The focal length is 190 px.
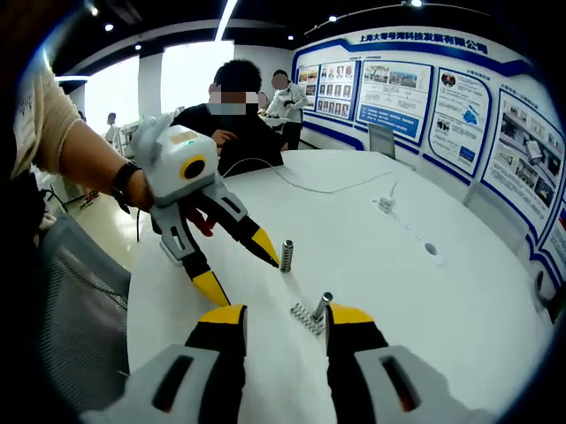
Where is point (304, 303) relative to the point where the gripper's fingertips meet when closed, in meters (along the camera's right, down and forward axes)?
(0.020, 0.055, 0.110)

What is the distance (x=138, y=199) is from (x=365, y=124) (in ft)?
9.37

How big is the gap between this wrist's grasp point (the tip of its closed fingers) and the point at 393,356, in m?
0.09

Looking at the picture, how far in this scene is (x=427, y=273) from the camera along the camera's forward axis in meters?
0.28

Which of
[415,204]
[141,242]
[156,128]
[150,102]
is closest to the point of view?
[156,128]

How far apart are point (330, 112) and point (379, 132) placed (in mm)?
1607

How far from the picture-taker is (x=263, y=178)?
0.55 meters

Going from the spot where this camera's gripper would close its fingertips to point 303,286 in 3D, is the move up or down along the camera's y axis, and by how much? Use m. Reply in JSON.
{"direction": "down", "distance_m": 0.038}

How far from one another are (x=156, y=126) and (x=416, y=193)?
76.5 centimetres

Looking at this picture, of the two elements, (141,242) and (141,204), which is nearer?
(141,204)

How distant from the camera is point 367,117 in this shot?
2231 millimetres

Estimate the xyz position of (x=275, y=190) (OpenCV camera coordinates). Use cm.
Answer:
(-3.0, -7.4, 48.8)

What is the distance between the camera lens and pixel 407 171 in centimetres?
81.2

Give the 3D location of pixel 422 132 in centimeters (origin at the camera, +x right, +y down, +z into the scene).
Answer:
(154.2, -97.6, 153.8)

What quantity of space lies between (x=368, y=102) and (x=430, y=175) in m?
1.35

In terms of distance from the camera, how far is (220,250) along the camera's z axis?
0.30 meters

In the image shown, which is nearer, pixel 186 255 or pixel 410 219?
pixel 186 255

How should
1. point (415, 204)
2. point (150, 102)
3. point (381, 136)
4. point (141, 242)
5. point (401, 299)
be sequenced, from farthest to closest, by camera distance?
1. point (150, 102)
2. point (381, 136)
3. point (415, 204)
4. point (141, 242)
5. point (401, 299)

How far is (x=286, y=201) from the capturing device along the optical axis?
1.467 ft

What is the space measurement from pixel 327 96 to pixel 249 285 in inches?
140.60

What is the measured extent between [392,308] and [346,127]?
305.3 cm

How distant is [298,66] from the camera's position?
3309 mm

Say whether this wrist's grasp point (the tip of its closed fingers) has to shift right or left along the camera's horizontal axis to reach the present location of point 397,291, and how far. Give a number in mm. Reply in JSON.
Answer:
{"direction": "right", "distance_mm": 178}

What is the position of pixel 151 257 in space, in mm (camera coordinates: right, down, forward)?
(-242, 70, 264)

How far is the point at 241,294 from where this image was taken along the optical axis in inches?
9.37

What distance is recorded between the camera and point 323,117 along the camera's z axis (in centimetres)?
314.2

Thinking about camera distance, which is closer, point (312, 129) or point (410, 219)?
point (410, 219)
